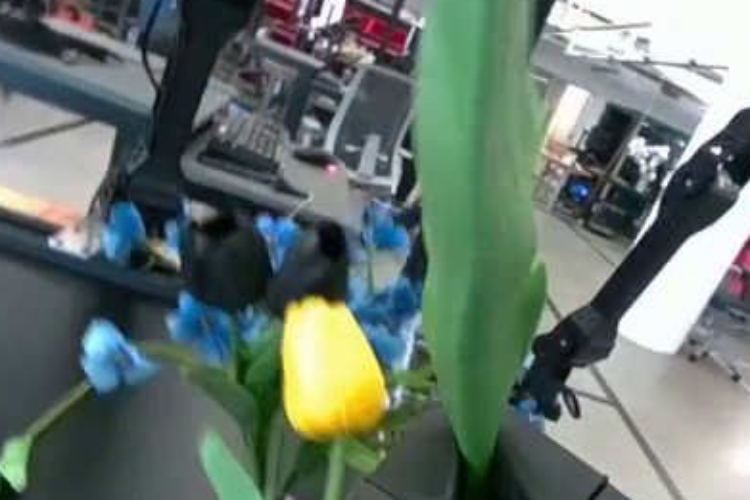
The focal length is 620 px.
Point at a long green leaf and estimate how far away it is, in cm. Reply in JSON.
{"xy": [476, 125], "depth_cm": 7.2}
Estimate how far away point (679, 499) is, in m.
2.922
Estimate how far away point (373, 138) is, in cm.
360.1
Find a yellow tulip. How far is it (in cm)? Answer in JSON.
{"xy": [336, 399], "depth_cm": 19.7}
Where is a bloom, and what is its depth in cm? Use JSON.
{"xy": [119, 364], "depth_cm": 26.9}
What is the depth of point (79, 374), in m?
0.604
